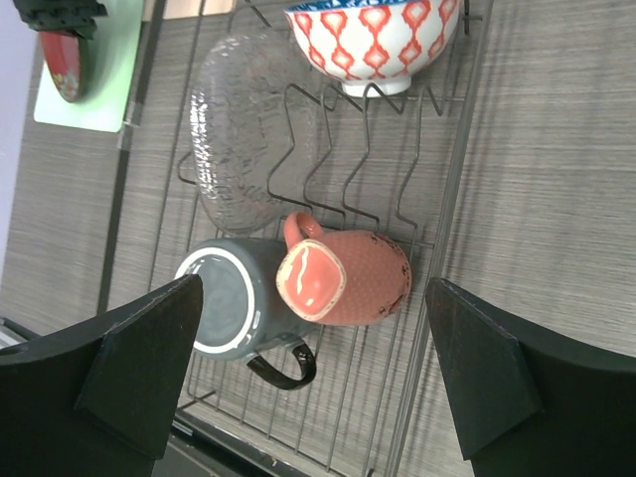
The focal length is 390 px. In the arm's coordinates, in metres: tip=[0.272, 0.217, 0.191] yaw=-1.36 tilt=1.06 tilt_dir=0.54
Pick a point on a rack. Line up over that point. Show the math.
Rack: at (308, 427)
Spot straight below the gripper: (427, 282)
Error right in the picture ≈ -0.106 m
Error up in the picture ≈ -0.129 m
Picture right, in the arm's axes = (cos(yaw), sin(yaw)) = (cos(-1.36), sin(-1.36)) = (0.209, -0.978)
Picture up, in the arm's axes = (-sin(yaw), cos(yaw)) = (0.978, 0.209)
Move = error right × picture right + error up × picture up = -0.106 × (0.209, -0.978) + (-0.129) × (0.978, 0.209) = (-0.148, 0.077) m
New position = tip + move = (0.272, 0.217) + (-0.148, 0.077) = (0.124, 0.294) m
Length of the move = √((-0.148)² + 0.077²) = 0.167 m
Lined up before the move (within 0.02 m)? 0.167 ≥ 0.02, so no
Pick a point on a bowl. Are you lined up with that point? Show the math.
Bowl: at (363, 42)
Spot straight below the gripper: (427, 282)
Error right in the picture ≈ -0.005 m
Error up in the picture ≈ 0.136 m
Picture right, in the arm's axes = (cos(yaw), sin(yaw)) = (cos(-1.36), sin(-1.36)) = (0.209, -0.978)
Picture up, in the arm's axes = (-sin(yaw), cos(yaw)) = (0.978, 0.209)
Move = error right × picture right + error up × picture up = -0.005 × (0.209, -0.978) + 0.136 × (0.978, 0.209) = (0.132, 0.033) m
New position = tip + move = (0.272, 0.217) + (0.132, 0.033) = (0.404, 0.250) m
Length of the move = √(0.132² + 0.033²) = 0.136 m
Lined up (within 0.02 m)? 0.136 ≥ 0.02, so no
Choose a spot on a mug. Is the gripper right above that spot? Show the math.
Mug: at (348, 277)
Spot straight below the gripper: (427, 282)
Error right in the picture ≈ -0.016 m
Error up in the picture ≈ 0.003 m
Picture right, in the arm's axes = (cos(yaw), sin(yaw)) = (cos(-1.36), sin(-1.36)) = (0.209, -0.978)
Picture up, in the arm's axes = (-sin(yaw), cos(yaw)) = (0.978, 0.209)
Move = error right × picture right + error up × picture up = -0.016 × (0.209, -0.978) + 0.003 × (0.978, 0.209) = (0.000, 0.016) m
New position = tip + move = (0.272, 0.217) + (0.000, 0.016) = (0.272, 0.233) m
Length of the move = √(0.000² + 0.016²) = 0.016 m
Lined up (within 0.02 m)? 0.016 < 0.02, so yes
